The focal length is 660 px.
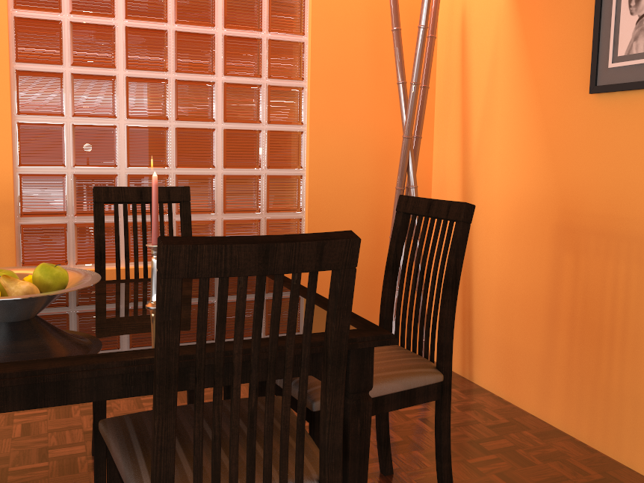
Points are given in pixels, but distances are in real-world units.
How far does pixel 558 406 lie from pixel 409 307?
85 cm

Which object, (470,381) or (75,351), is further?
(470,381)

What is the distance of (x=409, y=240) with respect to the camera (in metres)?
1.76

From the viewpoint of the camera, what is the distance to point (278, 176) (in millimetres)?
2645

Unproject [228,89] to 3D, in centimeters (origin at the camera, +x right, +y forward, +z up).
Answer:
(-36, 253, 58)

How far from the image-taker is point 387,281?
1800 mm

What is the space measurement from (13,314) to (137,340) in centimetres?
27

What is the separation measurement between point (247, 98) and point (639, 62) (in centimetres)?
138

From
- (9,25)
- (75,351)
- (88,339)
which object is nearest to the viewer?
(75,351)

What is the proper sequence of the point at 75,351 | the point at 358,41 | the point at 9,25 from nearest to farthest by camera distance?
the point at 75,351, the point at 9,25, the point at 358,41

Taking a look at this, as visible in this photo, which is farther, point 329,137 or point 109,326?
point 329,137

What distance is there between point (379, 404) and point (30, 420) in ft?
4.41

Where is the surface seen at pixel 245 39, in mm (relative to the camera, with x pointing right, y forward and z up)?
(-294, 2524, 773)

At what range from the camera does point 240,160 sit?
102 inches

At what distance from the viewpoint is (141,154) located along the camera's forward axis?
244 centimetres

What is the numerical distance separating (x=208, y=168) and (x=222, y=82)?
33 cm

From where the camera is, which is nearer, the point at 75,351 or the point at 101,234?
the point at 75,351

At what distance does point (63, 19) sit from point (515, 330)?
6.38 feet

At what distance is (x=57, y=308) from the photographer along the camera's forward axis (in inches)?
54.7

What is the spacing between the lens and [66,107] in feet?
7.61

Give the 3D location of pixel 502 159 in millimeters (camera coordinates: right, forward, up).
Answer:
(672, 2460, 306)

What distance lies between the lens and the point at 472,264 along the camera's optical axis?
266cm

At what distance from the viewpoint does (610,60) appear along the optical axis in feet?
6.40
